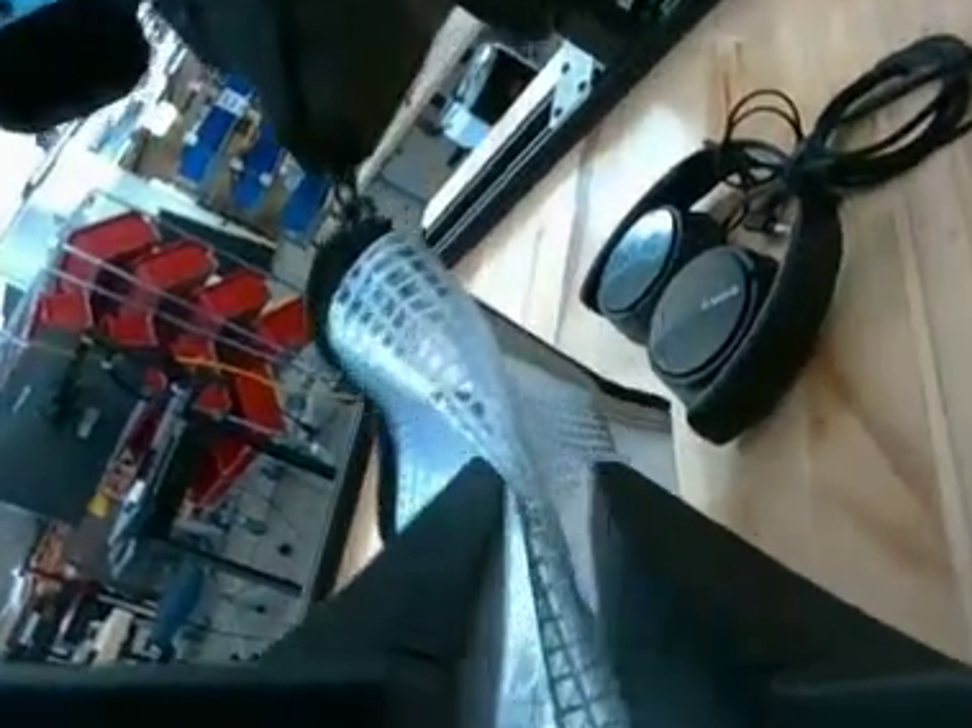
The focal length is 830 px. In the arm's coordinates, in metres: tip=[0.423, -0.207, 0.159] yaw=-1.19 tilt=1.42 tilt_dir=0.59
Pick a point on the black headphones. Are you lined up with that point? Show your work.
Black headphones: at (719, 303)
Where the gripper would land if it went straight down: (550, 493)
Gap right in the image ≈ -0.032 m (as if seen from straight overhead; perspective puts the point's pixel right of the landing spot)
Gap up in the image ≈ 0.214 m
Image right, in the arm's axes = (cos(yaw), sin(yaw)) = (cos(-1.19), sin(-1.19)) = (0.372, -0.928)
Image up, in the arm's axes = (-sin(yaw), cos(yaw)) = (0.928, 0.372)
Move = gap right × image right + gap up × image up = -0.032 × (0.372, -0.928) + 0.214 × (0.928, 0.372) = (0.187, 0.109) m
Goal = tip + move = (0.423, -0.207) + (0.187, 0.109) = (0.610, -0.098) m
Distance to move = √(0.187² + 0.109²) = 0.216 m
Lined up (within 0.02 m)? 0.216 ≥ 0.02, so no
